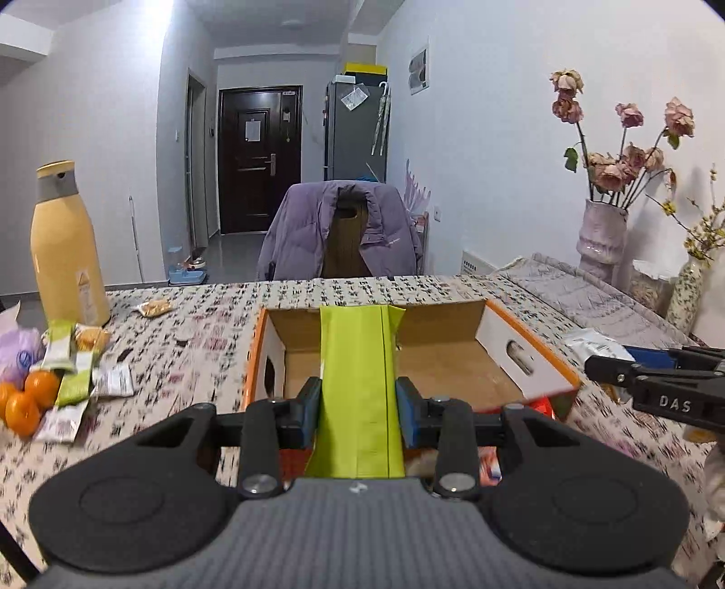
camera depth of pixel [457, 165]:
1.7 m
measured depth of pixel [108, 197]:
2.1 m
pixel [163, 232] distance to camera:
2.5 m
range pixel [108, 197] to pixel [190, 274]:
1.0 m
depth reading for pixel [139, 243]:
2.3 m
distance camera to pixel [258, 109]:
3.9 m
depth margin pixel [190, 274] over pixel [349, 420]:
2.4 m
spatial distance pixel [349, 420] to pixel [258, 109]:
4.9 m
